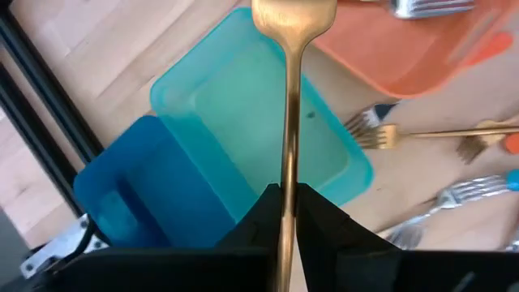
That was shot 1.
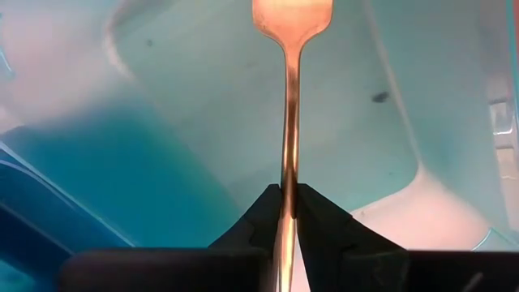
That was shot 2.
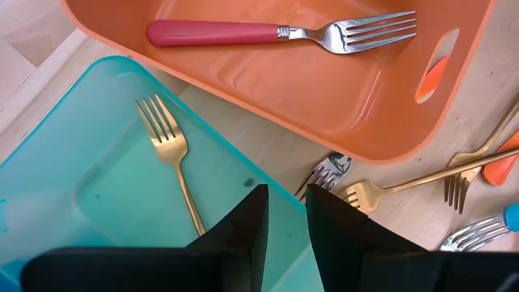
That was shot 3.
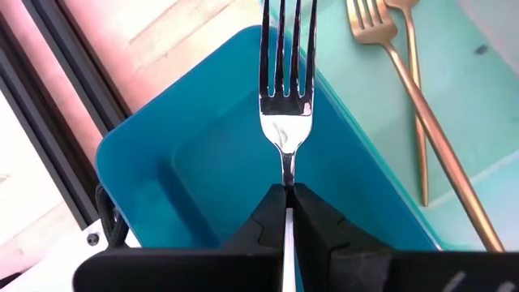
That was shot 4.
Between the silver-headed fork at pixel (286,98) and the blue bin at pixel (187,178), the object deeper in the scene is the blue bin.
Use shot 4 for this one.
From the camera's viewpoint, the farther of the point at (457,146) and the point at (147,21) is the point at (147,21).
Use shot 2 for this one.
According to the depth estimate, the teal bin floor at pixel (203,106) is 13.8 cm from the camera.
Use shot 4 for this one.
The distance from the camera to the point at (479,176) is 17.6 cm.
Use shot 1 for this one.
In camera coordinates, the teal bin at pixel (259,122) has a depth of 29.1 cm.
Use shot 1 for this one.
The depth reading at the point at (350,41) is 25.9 cm.
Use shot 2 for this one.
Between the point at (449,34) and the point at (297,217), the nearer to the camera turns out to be the point at (297,217).
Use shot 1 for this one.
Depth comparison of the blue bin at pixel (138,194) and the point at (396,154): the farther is the blue bin at pixel (138,194).
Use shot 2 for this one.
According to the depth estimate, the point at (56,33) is 11.9 cm from the camera.
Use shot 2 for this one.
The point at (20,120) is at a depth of 13.9 cm.
